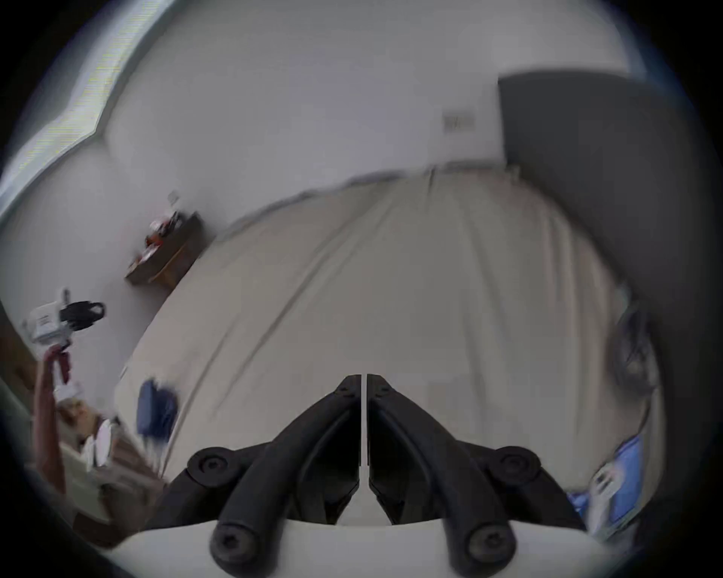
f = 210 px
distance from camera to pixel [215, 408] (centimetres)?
Its depth is about 41 centimetres.

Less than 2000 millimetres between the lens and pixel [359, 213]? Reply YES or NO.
YES

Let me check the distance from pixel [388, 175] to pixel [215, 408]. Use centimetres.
Around 130 centimetres, point to point.

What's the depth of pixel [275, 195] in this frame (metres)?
Pixel [275, 195] sits about 1.25 metres away.

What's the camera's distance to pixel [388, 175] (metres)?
1.11 metres.

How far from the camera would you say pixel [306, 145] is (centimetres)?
The camera is 102 centimetres from pixel [306, 145].

